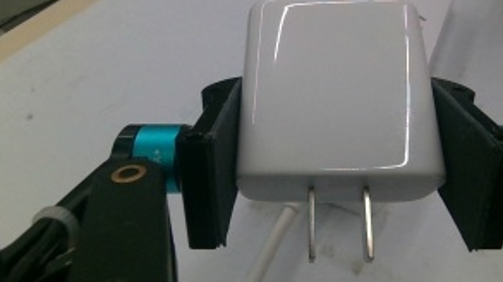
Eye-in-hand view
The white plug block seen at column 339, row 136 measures 0.049 meters across.
